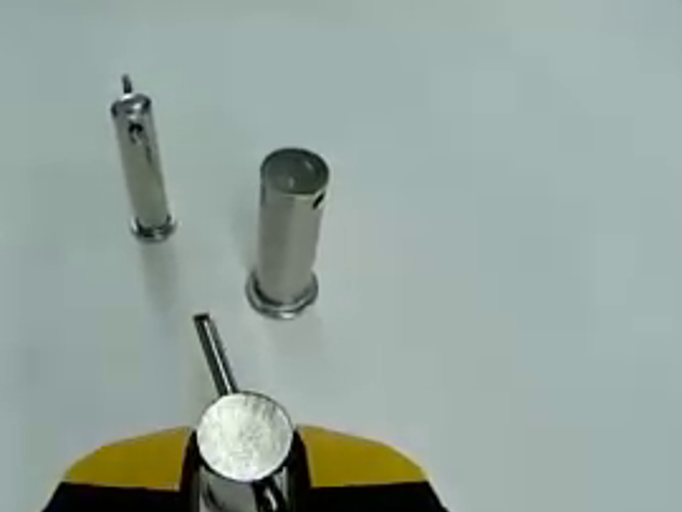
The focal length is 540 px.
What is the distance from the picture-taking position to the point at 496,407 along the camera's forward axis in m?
0.183

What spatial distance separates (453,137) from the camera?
0.871 feet

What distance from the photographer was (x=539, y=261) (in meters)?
0.226

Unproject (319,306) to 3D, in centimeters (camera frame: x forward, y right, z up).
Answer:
(19.7, -0.7, -1.9)

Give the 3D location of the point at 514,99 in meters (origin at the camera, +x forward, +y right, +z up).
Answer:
(0.295, 0.105, 0.087)

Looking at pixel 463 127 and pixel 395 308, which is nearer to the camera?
pixel 395 308

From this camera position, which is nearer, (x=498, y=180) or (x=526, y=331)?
(x=526, y=331)

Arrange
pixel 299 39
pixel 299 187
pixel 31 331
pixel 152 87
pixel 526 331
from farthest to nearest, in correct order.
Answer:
1. pixel 299 39
2. pixel 152 87
3. pixel 526 331
4. pixel 31 331
5. pixel 299 187

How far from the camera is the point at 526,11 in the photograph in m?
0.374

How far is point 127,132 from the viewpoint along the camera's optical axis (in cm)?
15.7

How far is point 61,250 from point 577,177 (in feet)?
0.820

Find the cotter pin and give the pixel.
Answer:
(205, 344)

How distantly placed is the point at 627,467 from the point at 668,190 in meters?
0.171

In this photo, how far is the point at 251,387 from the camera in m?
0.174

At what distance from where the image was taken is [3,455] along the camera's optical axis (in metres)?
0.141

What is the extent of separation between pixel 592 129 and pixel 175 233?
0.244 meters

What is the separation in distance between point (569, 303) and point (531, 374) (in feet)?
0.133

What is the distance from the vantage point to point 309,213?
0.151 meters
